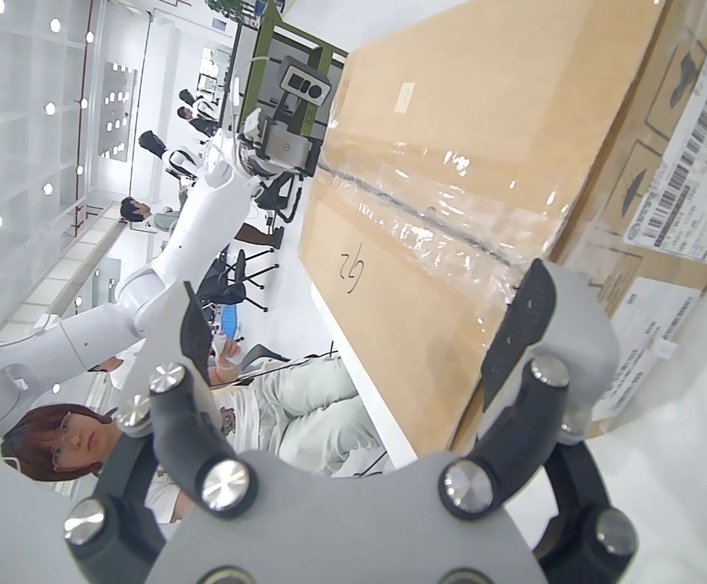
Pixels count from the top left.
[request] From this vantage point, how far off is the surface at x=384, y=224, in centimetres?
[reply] Roughly 22.3 centimetres from the viewpoint.
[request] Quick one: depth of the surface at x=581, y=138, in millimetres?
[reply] Approximately 107 millimetres.
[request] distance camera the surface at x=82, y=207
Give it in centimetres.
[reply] It's 554.0 centimetres away.
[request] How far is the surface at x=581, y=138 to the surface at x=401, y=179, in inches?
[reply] My estimate is 4.5 inches.
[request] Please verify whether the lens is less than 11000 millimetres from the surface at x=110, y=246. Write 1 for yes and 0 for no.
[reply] 1
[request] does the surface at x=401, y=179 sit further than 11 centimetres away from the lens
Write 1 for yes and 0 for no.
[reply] 1
